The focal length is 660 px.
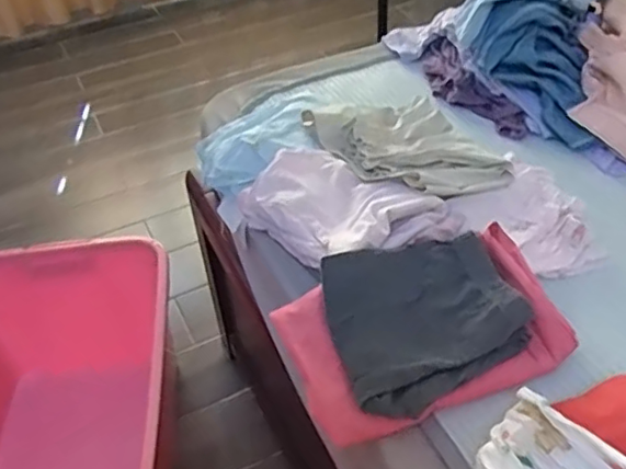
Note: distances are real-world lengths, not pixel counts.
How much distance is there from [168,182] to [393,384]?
4.062 feet

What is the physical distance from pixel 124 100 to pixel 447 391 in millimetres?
1916

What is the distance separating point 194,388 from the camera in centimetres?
131.1

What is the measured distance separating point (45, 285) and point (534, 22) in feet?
3.045

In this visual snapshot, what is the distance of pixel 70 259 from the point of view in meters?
1.182

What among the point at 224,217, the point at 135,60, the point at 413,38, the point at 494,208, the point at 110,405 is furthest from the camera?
the point at 135,60

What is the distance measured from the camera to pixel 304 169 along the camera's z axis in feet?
2.555

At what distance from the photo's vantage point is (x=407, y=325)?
0.605m

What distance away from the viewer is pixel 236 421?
4.133 feet

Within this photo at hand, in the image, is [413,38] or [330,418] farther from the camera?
[413,38]

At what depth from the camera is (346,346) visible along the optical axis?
1.940 ft

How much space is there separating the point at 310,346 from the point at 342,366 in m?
0.035

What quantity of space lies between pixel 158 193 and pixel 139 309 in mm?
465

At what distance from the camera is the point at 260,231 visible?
80.6 centimetres

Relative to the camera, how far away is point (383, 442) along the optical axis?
1.875ft

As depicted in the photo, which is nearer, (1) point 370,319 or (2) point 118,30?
(1) point 370,319

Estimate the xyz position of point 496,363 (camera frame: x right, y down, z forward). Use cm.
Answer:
(16.5, 11.6, 59.6)

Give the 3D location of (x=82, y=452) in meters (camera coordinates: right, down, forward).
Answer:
(-0.477, 0.451, 1.349)

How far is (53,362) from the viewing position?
129.2cm

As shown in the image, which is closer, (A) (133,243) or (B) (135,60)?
(A) (133,243)

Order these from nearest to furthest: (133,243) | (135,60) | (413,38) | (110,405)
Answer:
(413,38), (133,243), (110,405), (135,60)

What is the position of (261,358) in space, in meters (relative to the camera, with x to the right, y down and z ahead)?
(-0.097, 0.233, 1.228)

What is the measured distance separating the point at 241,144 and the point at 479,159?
30.1 cm
